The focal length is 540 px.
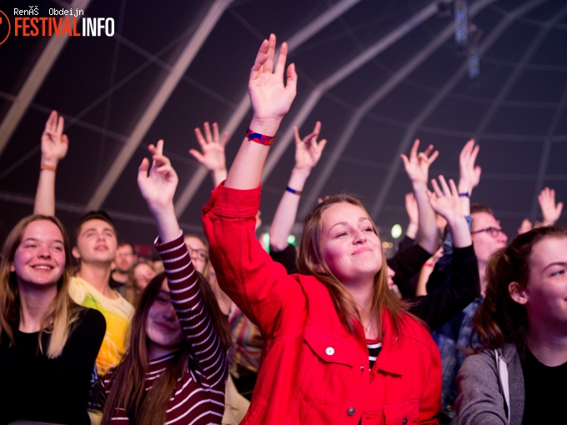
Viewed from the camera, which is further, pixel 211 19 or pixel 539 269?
pixel 211 19

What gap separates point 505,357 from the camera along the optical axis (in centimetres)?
205

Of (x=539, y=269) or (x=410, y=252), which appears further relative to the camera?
(x=410, y=252)

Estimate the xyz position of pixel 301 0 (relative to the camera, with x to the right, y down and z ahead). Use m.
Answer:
(0.25, -2.96, 7.57)

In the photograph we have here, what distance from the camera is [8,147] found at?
6633mm

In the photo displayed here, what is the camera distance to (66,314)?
2.48 m

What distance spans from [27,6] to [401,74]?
654 cm

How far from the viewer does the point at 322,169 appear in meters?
10.8

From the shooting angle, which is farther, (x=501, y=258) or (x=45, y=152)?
(x=45, y=152)

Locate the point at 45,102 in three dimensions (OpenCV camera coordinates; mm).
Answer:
(-2861, -1318, 6509)

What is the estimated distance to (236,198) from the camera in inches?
64.8

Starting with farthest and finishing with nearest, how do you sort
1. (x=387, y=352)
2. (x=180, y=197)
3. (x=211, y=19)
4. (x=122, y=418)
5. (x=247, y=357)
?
(x=180, y=197) > (x=211, y=19) > (x=247, y=357) > (x=122, y=418) > (x=387, y=352)

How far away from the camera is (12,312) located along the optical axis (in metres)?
2.53

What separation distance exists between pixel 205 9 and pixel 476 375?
6.19 m

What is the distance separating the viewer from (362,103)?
33.8 feet

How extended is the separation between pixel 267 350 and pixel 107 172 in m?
6.75

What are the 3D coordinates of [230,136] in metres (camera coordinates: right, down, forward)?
(-0.87, -1.25, 8.91)

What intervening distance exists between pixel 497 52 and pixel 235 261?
32.7ft

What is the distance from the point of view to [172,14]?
6712 millimetres

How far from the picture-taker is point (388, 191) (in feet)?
37.6

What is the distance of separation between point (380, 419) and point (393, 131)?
31.2 ft

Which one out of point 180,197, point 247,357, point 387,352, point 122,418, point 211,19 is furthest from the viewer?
point 180,197

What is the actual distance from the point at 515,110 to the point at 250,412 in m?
10.4
